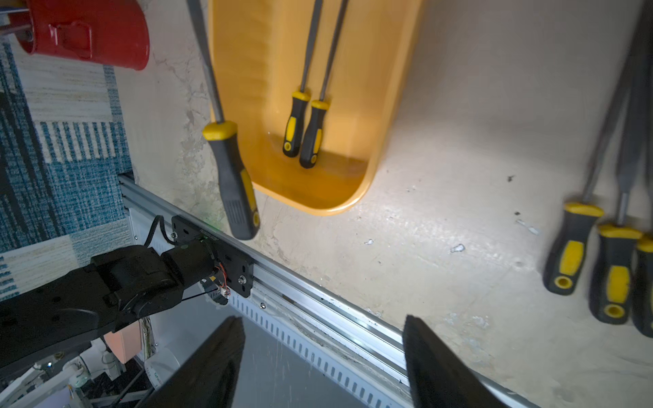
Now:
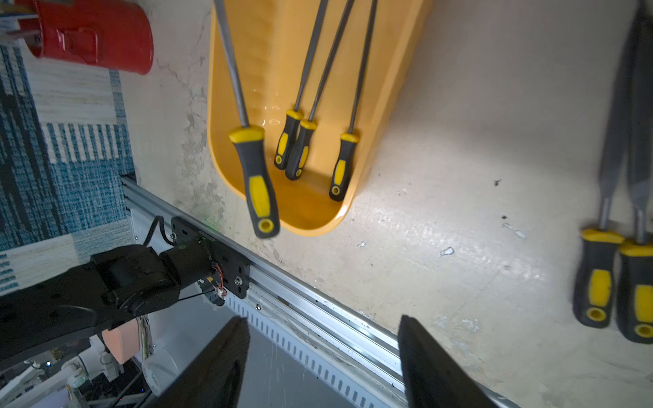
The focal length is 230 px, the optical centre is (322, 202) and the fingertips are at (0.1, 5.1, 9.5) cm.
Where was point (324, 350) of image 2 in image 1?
[330, 347]
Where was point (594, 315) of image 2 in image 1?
[611, 312]
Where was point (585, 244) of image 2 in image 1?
[602, 241]
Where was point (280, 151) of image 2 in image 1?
[289, 137]
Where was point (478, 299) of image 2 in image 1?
[489, 296]
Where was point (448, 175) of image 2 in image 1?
[458, 171]
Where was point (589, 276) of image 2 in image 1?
[607, 273]
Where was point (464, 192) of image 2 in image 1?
[476, 189]
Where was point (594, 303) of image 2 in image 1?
[612, 299]
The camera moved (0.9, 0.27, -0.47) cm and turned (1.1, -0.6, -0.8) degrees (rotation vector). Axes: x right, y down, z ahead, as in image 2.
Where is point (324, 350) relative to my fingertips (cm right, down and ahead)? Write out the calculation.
In image 1: (330, 347)
Lens distortion: small
With the camera's turn undone = (330, 347) rotated by (-1.1, 0.6, 0.8) degrees = (330, 353)
Shift in x = 330 - 324 = 6 px, too small to triangulate
Depth ≈ 30.9 cm
Right of the camera ≈ 0.2 cm
Down from the camera ≈ 18.6 cm
From the fingertips = (right, down, depth) - fingertips = (0.2, 18.6, 30.9) - (0.1, 5.1, 9.5) = (0.1, 13.5, 21.4) cm
Between the fingers? no
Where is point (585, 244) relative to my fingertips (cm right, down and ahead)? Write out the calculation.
In image 1: (602, 241)
Lens distortion: small
With the camera's turn undone = (602, 241) rotated by (-1.1, 0.6, 0.8) degrees = (608, 250)
Shift in x = 608 - 585 = 23 px
Pixels from centre = 608 - 322 = 286 px
Depth = (focal length · move right - pixels from centre · move ahead) / shift = (230 · 0.9 - 286 · (-0.47)) / 23 = (207 - (-134.42)) / 23 = 341.42 / 23 = 14.8 cm
Right of the camera = (x - centre x) · depth / focal length = (585 - 322) · 14.8 / 230 = 16.9 cm
Down from the camera = (y - centre y) · depth / focal length = (244 - 202) · 14.8 / 230 = 2.7 cm
From the fingertips = (right, down, depth) - fingertips = (16.9, 2.7, 14.8) - (0.1, 5.1, 9.5) = (16.8, -2.4, 5.3) cm
Between the fingers? no
